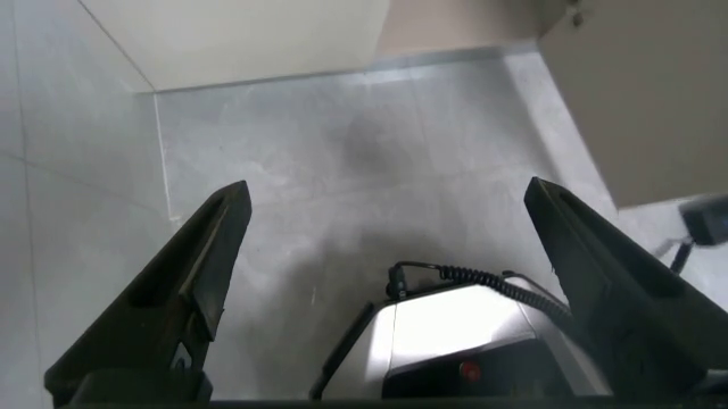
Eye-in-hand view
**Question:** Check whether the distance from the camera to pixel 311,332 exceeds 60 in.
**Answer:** No.

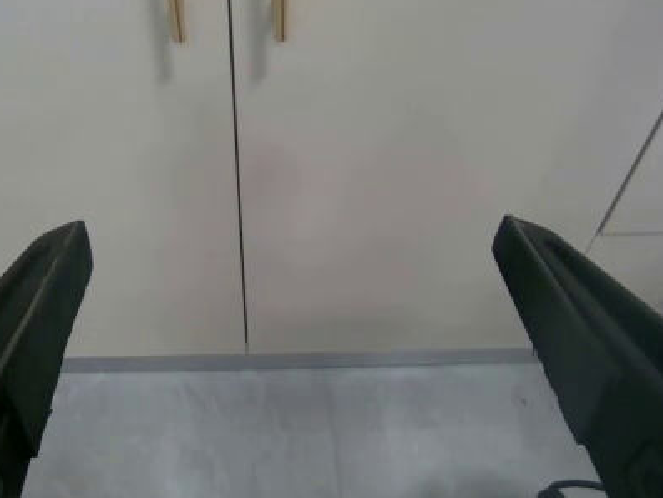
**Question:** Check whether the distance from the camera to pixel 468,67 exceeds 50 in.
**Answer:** No.

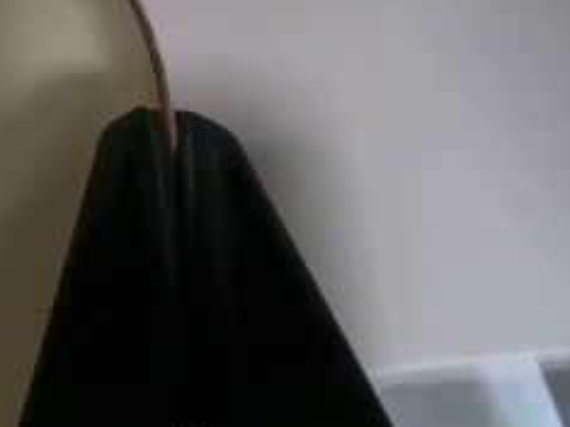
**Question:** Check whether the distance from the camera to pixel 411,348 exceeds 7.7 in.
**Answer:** No.

